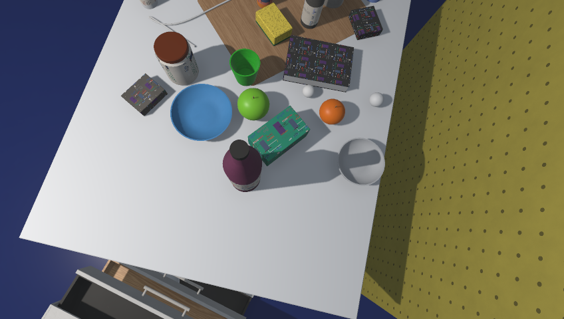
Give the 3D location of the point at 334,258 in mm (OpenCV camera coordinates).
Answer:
(132, 248, 715)

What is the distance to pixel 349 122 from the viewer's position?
0.79 m

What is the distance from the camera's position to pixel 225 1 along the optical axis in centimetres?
83.1

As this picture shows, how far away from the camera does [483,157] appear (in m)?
0.69

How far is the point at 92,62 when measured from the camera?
148.0 cm

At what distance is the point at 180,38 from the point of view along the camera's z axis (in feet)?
2.19

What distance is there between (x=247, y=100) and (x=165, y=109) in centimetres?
22.8

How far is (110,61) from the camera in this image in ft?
2.52

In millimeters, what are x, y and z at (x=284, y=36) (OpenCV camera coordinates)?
(7, -345, 807)

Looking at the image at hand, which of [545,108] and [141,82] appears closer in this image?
[545,108]

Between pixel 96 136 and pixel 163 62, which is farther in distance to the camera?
pixel 96 136

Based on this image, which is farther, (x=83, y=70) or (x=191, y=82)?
(x=83, y=70)

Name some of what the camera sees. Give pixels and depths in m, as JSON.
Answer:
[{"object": "sponge", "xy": [273, 24], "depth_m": 0.788}, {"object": "bowl", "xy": [360, 161], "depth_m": 0.769}, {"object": "ball", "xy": [308, 91], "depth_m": 0.767}]

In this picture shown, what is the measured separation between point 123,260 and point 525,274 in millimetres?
823

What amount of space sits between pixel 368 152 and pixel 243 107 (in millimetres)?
351

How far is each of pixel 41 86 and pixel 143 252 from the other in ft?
4.23

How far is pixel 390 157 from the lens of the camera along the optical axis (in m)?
1.24

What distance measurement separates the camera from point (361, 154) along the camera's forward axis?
0.77 meters
